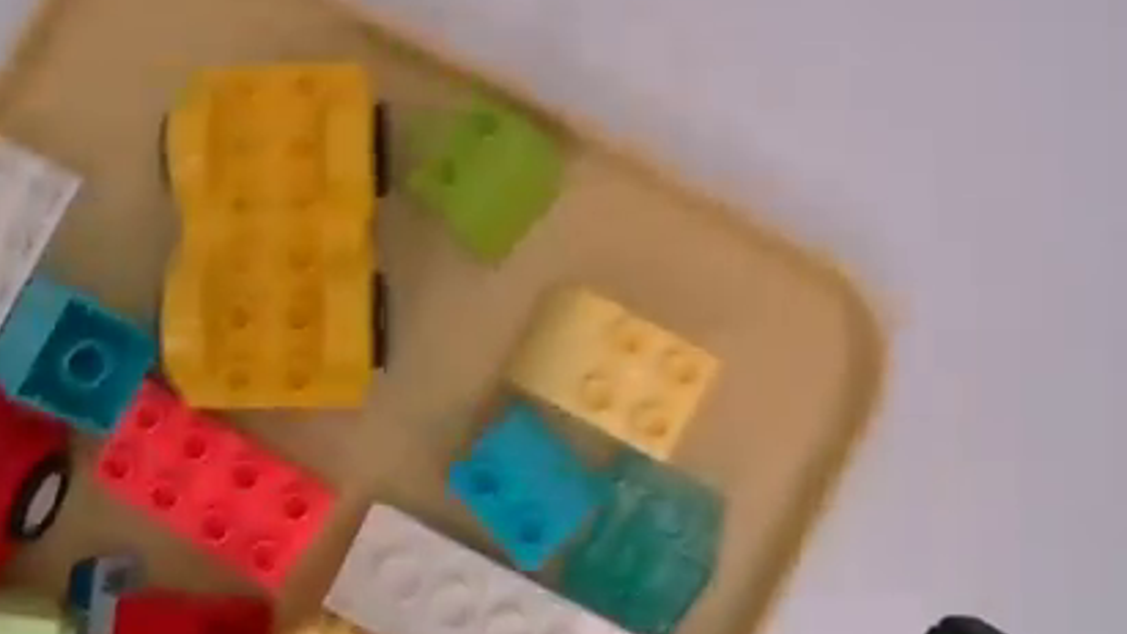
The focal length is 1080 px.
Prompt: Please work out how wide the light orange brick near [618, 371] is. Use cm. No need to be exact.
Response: 3 cm or so.

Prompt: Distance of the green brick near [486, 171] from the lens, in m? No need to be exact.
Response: It's roughly 0.30 m from the lens.

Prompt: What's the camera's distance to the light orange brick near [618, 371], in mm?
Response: 294 mm from the camera.

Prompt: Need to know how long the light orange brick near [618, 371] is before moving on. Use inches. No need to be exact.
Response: 2 in end to end.

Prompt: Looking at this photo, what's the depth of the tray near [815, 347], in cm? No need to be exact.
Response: Maybe 31 cm.

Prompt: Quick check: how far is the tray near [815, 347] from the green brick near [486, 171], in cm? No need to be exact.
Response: Estimated: 11 cm.

